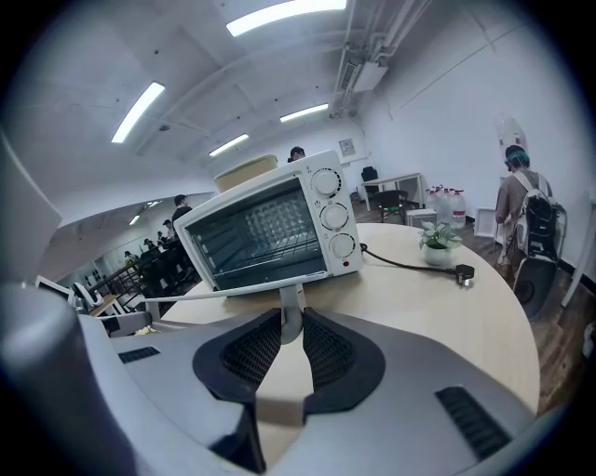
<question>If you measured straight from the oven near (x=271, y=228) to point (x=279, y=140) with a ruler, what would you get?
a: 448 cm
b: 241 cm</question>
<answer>a: 448 cm</answer>
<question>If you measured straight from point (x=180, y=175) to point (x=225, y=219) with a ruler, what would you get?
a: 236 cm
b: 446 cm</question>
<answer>b: 446 cm</answer>
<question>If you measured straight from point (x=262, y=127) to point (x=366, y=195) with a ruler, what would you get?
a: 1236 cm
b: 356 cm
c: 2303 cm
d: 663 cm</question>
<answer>b: 356 cm</answer>
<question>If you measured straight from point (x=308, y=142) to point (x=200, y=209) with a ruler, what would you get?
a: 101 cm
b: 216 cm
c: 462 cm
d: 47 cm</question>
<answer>c: 462 cm</answer>
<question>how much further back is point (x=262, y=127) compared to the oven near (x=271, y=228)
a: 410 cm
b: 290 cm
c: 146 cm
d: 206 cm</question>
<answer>b: 290 cm</answer>
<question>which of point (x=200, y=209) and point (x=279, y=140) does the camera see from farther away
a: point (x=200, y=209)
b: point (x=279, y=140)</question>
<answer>b: point (x=279, y=140)</answer>
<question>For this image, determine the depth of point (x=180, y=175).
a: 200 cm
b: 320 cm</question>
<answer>b: 320 cm</answer>
